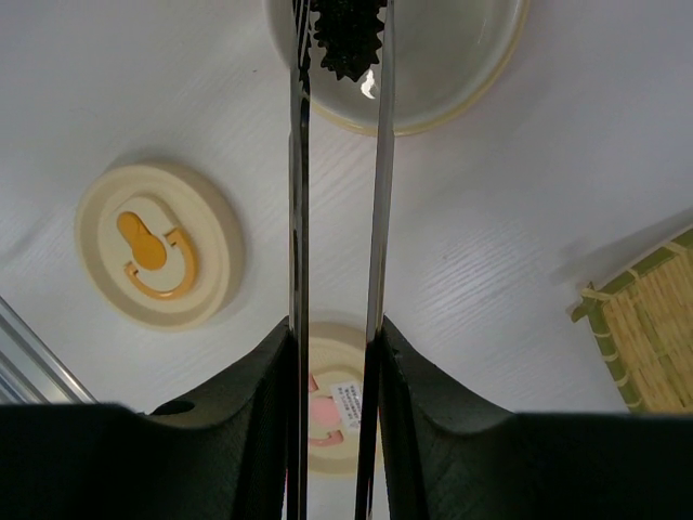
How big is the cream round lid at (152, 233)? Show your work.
True size ≈ 11.2 cm
Edge pixels: (103, 175), (217, 310)
Apparent size = sqrt((217 - 103)^2 + (310 - 175)^2) = 177 px
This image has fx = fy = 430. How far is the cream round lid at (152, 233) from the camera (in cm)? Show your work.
Depth = focal length * true size / apparent size = 430 * 11.2 / 177 = 27.2 cm
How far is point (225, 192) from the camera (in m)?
0.271
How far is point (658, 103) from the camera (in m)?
0.210
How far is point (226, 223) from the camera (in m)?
0.268
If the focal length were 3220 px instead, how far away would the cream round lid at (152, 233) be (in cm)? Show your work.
Depth = focal length * true size / apparent size = 3220 * 11.2 / 177 = 203.8 cm
